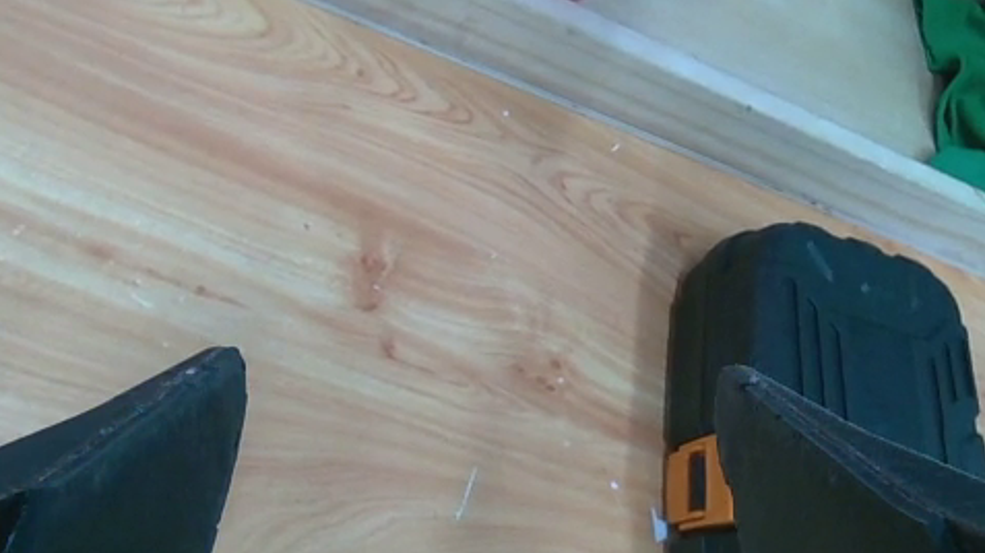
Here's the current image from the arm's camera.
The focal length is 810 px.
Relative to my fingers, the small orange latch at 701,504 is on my right.
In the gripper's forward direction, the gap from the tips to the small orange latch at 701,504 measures 6.2 cm.
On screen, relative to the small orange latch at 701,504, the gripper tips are higher.
